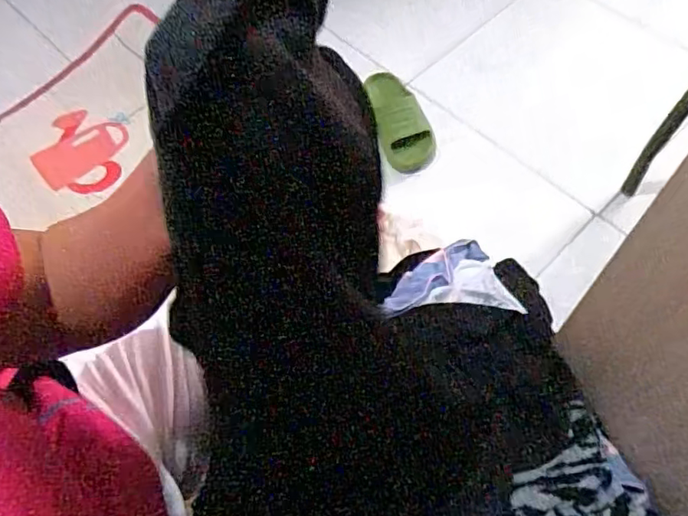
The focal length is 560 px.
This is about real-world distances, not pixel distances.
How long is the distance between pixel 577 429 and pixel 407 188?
1.860ft

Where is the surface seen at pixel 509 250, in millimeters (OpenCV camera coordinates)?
(308, -14, 1048)

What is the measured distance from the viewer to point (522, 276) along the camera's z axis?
3.063 ft

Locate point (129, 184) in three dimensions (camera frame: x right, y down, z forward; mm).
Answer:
(-134, -46, 354)

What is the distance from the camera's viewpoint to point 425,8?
1.345m

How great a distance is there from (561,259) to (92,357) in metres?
0.793

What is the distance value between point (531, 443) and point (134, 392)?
0.447 metres

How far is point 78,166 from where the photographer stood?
34.7 centimetres

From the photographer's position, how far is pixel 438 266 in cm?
83.9

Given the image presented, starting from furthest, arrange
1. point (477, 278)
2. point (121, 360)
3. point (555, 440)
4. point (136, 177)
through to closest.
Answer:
point (477, 278) > point (555, 440) > point (121, 360) > point (136, 177)

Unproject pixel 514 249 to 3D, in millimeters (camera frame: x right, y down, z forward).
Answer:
(317, -16, 1050)

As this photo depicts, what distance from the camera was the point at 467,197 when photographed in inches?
43.96

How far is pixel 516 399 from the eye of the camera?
681 mm

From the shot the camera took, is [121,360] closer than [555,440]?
Yes

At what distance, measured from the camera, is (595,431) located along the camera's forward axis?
0.669 m

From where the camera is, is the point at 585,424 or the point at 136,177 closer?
the point at 136,177

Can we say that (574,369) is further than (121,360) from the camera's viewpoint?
Yes

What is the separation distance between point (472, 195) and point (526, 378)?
20.08 inches

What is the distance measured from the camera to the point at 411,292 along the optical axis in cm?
76.8

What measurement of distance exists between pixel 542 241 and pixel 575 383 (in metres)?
0.415

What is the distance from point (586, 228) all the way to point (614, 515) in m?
0.563

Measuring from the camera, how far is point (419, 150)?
42.76 inches

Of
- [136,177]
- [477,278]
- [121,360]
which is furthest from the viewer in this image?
[477,278]
